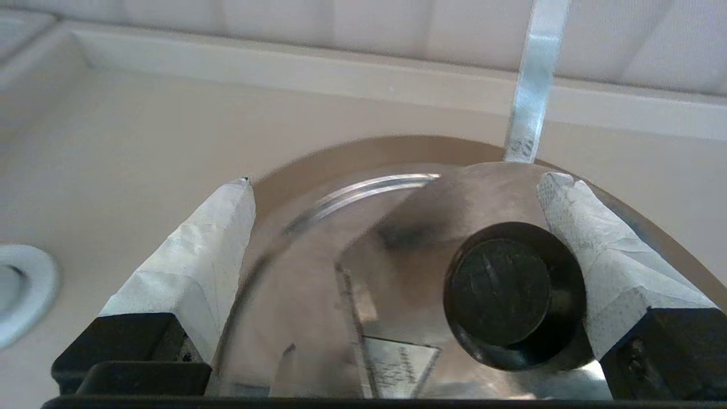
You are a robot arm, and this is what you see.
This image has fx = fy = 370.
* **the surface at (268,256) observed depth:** 19.0 centimeters
